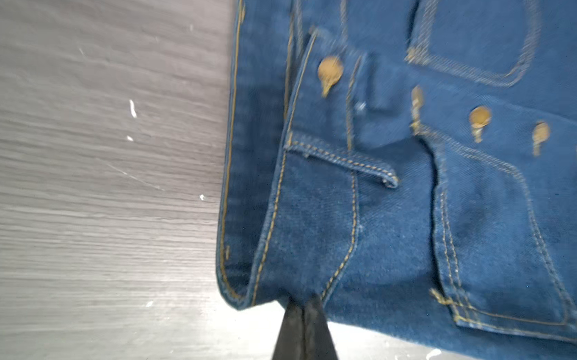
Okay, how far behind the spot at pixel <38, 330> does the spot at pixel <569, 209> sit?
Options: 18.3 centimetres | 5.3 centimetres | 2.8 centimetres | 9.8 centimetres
5.3 centimetres
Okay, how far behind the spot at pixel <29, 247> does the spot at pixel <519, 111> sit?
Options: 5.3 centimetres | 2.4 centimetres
5.3 centimetres
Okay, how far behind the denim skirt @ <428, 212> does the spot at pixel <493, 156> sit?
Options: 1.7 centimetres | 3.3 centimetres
3.3 centimetres
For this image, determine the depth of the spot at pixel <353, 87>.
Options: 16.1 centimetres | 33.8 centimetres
16.1 centimetres
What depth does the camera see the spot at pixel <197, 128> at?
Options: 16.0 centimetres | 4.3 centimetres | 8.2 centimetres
16.0 centimetres
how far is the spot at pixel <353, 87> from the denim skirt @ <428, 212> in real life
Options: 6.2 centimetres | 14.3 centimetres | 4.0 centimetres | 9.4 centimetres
9.4 centimetres
